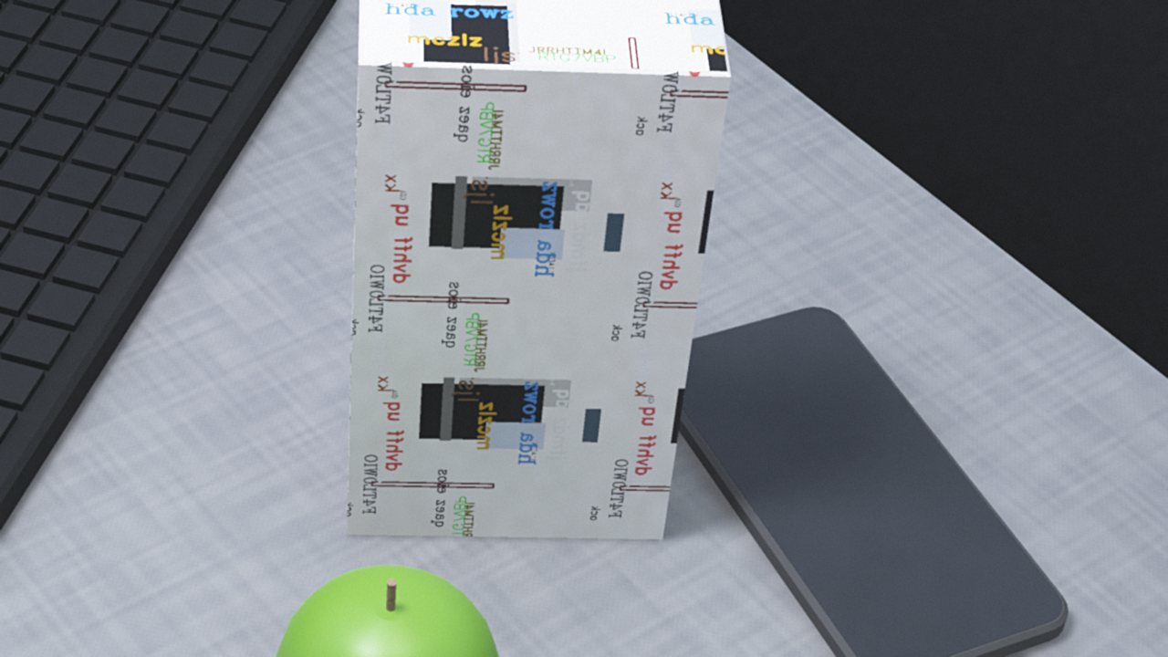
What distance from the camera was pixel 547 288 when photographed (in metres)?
0.71

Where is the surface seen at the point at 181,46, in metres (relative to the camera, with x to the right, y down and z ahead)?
(-0.144, -0.101, 0.916)

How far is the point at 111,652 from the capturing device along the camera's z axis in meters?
0.73

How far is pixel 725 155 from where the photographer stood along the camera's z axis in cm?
92.2

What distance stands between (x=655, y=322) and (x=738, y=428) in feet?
0.32

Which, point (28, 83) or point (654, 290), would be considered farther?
point (28, 83)

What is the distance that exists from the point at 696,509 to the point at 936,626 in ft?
0.28

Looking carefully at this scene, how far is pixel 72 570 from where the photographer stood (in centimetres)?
75.2

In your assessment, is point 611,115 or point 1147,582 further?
point 1147,582

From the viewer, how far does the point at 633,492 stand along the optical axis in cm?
76.5

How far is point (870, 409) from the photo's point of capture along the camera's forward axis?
2.685ft

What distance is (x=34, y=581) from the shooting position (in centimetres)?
74.8

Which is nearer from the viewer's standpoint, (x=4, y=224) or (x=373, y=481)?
(x=373, y=481)

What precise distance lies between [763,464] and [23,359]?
23.1 cm

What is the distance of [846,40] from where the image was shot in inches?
55.79

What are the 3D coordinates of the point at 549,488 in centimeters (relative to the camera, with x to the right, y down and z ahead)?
(-1.0, 4.8, 76.2)

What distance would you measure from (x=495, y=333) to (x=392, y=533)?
0.09 m
